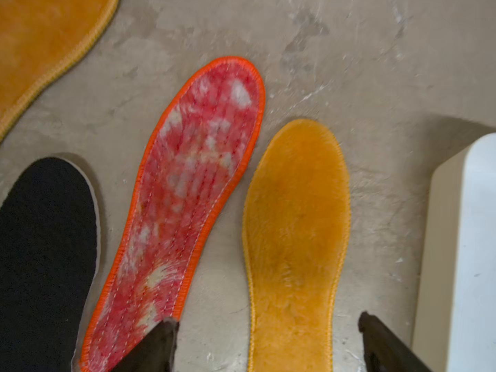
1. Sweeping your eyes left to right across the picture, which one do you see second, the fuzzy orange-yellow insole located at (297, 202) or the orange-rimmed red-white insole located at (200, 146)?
the fuzzy orange-yellow insole
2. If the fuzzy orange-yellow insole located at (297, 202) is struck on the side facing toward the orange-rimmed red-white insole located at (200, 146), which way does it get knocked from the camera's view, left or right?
right
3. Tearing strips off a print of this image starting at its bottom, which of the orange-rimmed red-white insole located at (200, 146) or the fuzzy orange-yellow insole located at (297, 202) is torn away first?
the fuzzy orange-yellow insole
